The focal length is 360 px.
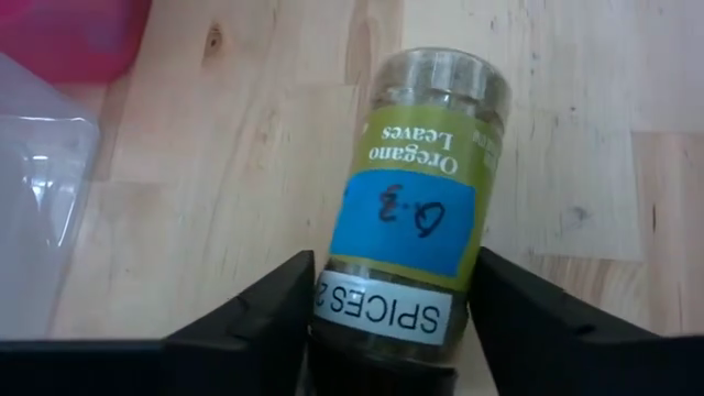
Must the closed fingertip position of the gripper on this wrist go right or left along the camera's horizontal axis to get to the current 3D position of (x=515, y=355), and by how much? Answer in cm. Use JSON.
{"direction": "right", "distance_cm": 2.5}

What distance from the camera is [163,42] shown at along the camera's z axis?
162mm

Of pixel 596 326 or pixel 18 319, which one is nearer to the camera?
pixel 596 326

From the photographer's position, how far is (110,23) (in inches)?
5.79

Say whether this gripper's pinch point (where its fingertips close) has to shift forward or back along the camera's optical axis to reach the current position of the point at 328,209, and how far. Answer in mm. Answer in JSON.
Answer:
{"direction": "forward", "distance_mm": 28}

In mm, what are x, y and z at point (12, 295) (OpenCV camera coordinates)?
(-138, 38, 142)

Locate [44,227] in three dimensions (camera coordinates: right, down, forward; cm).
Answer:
(-13.0, 1.1, 14.8)

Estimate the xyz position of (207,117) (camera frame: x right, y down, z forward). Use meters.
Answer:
(-0.063, -0.036, 0.152)

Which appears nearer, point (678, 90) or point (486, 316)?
point (486, 316)

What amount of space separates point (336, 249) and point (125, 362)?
60 millimetres

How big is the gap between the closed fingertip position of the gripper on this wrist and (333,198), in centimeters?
4.0

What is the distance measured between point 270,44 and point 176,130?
0.055 metres

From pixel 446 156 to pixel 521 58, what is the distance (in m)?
0.086

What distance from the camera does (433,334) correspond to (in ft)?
0.272

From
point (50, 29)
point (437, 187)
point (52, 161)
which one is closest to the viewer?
point (437, 187)

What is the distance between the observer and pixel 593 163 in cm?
13.2

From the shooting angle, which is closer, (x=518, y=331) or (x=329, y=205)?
(x=518, y=331)

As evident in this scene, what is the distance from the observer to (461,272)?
0.287 ft

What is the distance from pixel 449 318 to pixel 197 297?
0.097 m

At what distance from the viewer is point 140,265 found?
0.140 meters

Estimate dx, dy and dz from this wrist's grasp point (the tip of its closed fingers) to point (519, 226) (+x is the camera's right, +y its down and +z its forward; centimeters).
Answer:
(5.0, -1.0, 2.0)

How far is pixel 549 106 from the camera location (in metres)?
0.138

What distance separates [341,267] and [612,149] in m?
0.114

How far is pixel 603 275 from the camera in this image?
4.86 inches

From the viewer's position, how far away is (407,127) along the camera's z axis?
0.090 meters

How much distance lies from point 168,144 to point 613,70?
18.3cm

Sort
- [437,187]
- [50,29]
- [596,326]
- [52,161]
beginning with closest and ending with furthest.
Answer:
[596,326] → [437,187] → [50,29] → [52,161]
